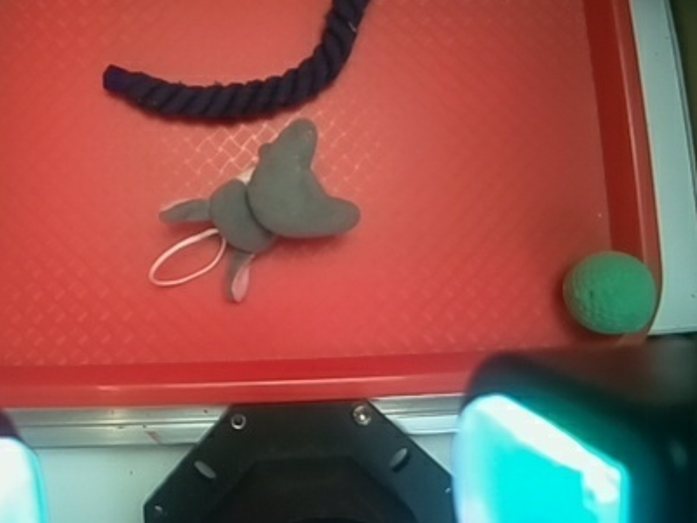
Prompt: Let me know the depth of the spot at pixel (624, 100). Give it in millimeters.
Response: 311

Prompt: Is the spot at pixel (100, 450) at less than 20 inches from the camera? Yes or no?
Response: Yes

